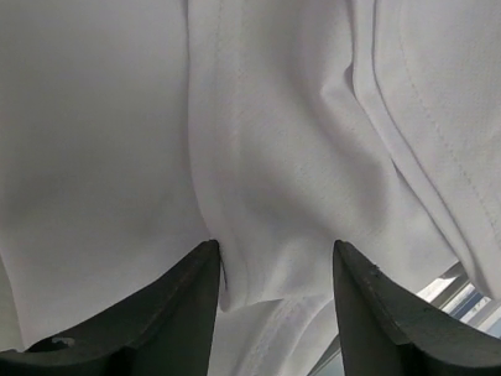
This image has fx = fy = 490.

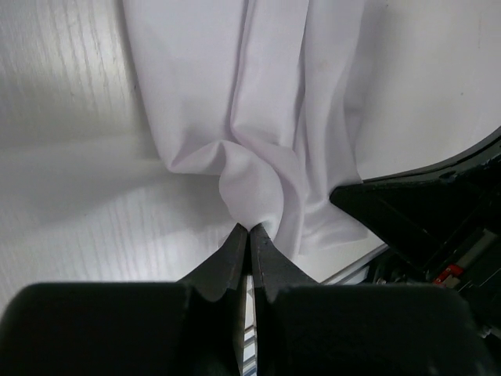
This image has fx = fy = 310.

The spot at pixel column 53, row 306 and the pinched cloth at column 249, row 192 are 11.2 cm apart.
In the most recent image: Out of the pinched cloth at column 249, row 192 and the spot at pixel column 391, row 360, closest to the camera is the spot at pixel column 391, row 360.
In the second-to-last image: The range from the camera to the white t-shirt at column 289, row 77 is 15.2 cm.
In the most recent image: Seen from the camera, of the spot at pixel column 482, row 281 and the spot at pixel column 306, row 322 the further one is the spot at pixel column 482, row 281.
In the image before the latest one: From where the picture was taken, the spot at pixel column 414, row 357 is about 6.2 cm away.
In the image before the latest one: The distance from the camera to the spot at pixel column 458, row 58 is 16.7 cm.
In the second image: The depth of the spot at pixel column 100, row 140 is 14.6 cm.
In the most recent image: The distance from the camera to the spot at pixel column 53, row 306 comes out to 3.3 cm.
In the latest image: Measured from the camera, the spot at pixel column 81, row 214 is 15.5 cm away.
